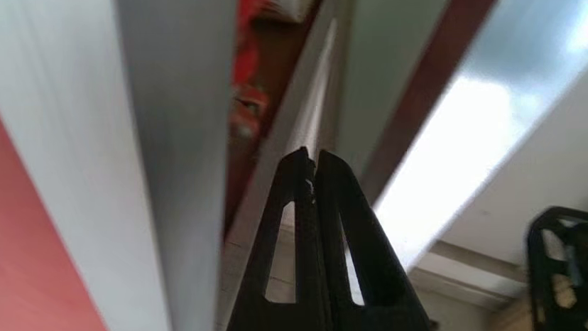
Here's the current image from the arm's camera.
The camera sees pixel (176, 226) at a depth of 113 mm.
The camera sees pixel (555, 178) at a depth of 1030 mm.
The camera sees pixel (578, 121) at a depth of 877 mm.
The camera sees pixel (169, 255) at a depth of 115 mm.
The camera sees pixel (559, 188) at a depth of 1038 mm.
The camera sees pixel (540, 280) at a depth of 467 mm.
